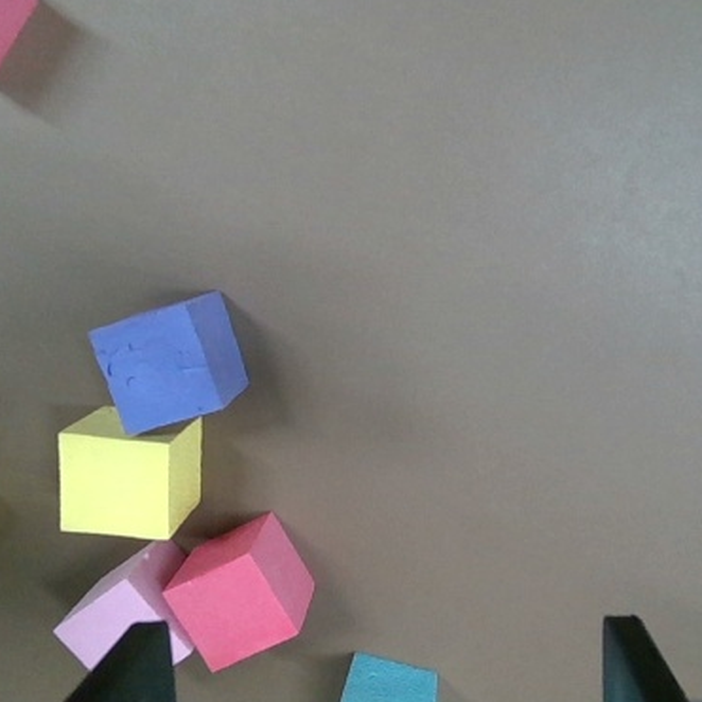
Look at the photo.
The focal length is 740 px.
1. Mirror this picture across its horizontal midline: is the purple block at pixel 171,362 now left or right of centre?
Left
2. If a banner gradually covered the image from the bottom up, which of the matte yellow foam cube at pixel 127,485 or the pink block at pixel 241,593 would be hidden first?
The pink block
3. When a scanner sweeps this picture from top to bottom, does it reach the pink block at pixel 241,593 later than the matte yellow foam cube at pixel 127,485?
Yes
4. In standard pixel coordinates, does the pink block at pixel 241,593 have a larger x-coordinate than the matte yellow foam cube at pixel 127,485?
Yes
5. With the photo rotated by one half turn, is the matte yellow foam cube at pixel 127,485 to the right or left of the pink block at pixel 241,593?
Right
